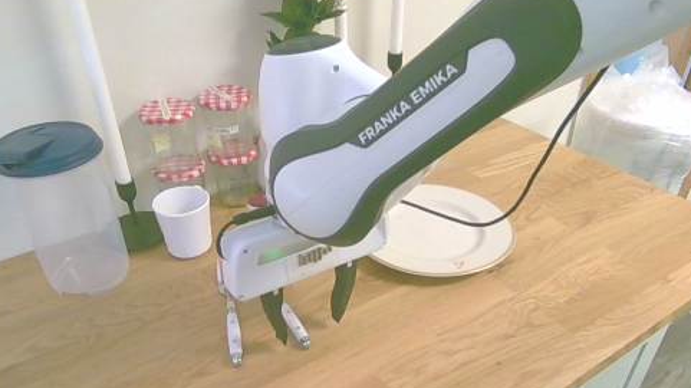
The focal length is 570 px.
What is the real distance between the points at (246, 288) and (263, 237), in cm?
6.0
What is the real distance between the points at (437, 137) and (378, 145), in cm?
4.2
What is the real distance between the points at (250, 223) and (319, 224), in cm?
16.7
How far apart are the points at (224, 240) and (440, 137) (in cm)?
27.8
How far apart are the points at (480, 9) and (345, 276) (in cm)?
39.6
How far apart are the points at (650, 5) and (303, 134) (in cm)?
22.8
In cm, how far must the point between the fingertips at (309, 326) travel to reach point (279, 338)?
5.0
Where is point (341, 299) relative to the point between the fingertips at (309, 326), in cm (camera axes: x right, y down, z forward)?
3.9, -3.5, -1.0
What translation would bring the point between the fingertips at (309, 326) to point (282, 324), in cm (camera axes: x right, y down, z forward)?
-3.0, -0.9, -4.5
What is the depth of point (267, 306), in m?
0.641
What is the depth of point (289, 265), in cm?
61.1
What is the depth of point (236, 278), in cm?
58.2
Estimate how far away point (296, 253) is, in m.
0.608
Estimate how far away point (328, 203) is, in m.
0.414
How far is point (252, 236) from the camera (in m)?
0.569
